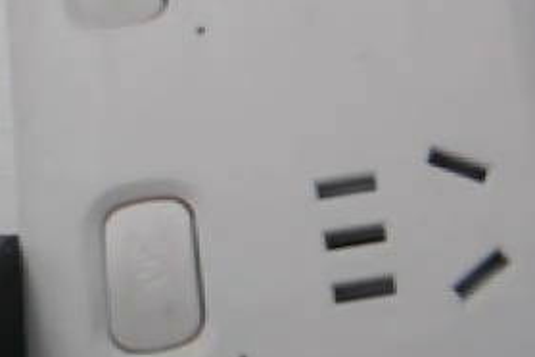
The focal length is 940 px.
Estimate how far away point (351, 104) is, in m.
0.116
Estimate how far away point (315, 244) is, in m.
0.110
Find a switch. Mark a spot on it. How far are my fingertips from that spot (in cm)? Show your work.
Where the fingertips would meet: at (329, 343), depth: about 12.0 cm
Switch: at (156, 306), depth: about 10.8 cm
Forward = object depth - fingertip depth = 10.8 - 12.0 = -1.2 cm
Right of the fingertips: about -2.0 cm
Down from the fingertips: about -0.7 cm
Total distance = sqrt(forward^2 + right^2 + down^2) = sqrt((-1.2)^2 + (-2.0)^2 + (-0.7)^2) = 2.4 cm
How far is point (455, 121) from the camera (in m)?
0.115
